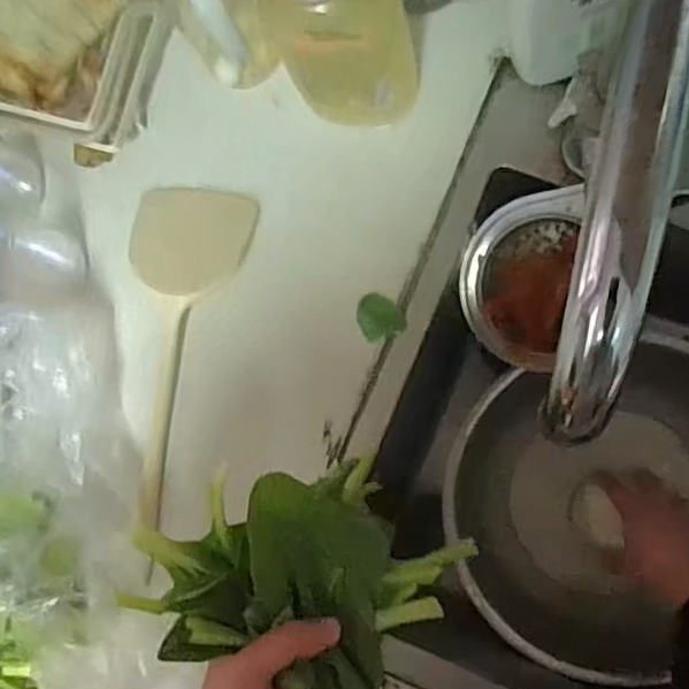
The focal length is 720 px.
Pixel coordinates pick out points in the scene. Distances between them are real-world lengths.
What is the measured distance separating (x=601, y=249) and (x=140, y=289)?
41.6cm

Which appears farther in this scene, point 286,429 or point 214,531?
point 286,429

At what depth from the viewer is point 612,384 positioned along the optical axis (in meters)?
0.217

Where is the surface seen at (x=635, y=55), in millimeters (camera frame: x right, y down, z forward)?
(83, -80, 207)

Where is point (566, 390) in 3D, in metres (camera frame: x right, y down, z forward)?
(0.071, 0.016, 0.222)

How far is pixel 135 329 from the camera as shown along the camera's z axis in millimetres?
560

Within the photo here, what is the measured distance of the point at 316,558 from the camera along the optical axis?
1.231ft

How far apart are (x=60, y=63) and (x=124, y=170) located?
0.081m

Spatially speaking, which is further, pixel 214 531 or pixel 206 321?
pixel 206 321

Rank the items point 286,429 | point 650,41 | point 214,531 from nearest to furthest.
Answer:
1. point 650,41
2. point 214,531
3. point 286,429

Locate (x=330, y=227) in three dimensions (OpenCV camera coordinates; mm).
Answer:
(-7, -82, 550)

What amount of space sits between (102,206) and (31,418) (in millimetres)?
173

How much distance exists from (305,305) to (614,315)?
354 mm

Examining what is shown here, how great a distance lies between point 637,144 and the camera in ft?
0.674

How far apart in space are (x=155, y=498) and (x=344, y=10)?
0.350 meters

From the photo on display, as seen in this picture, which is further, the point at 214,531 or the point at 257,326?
the point at 257,326

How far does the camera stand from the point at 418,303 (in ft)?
1.737

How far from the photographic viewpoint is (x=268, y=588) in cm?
35.7

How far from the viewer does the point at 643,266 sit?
8.05 inches

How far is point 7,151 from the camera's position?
0.596 meters

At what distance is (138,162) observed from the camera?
59.6 cm

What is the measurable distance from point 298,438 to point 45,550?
18.1 centimetres

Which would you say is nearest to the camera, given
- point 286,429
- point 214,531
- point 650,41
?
point 650,41
